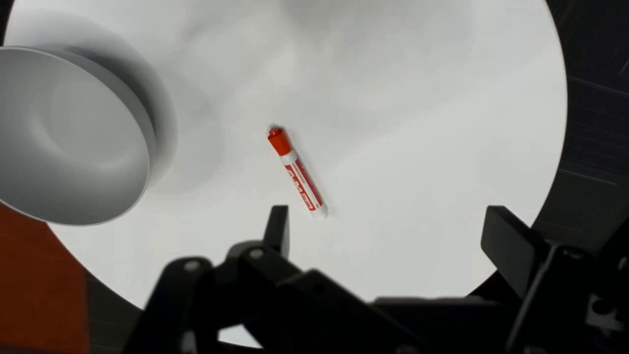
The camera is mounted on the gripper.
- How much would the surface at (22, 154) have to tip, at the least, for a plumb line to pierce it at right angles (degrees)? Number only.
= 59
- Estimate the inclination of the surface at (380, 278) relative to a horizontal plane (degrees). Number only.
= 0
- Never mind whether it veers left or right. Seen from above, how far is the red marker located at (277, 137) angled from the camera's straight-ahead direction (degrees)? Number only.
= 25
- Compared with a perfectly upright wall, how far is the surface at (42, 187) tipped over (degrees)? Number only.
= 18
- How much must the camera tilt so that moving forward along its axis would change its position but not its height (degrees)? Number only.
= 59
